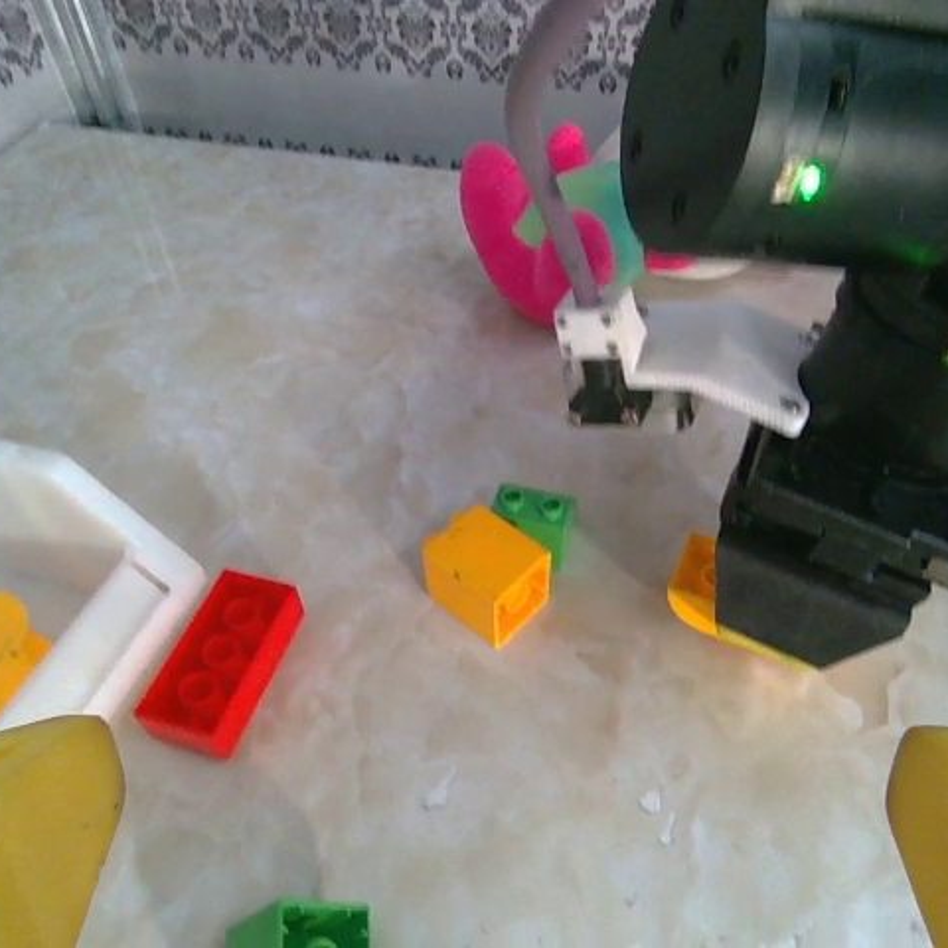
If something is placed just right of the green brick at pixel <534, 518> in the picture, is it on the side of the green brick at pixel <534, 518> that faces the red brick at pixel <220, 662>?
Answer:
no
Measuring in pixels up from the bottom edge of the photo, is the green brick at pixel <534, 518> at a lesser height than the red brick at pixel <220, 662>?
Answer:
no
Would a line sliding down from the top of the photo reach the red brick at pixel <220, 662> before the green brick at pixel <534, 518>?
Answer:
no
If a robot sorting these two by position mixed up its rule and ordered them left-to-right instead of right-to-left, which comes first, the green brick at pixel <534, 518> or the red brick at pixel <220, 662>?
Answer:
the red brick
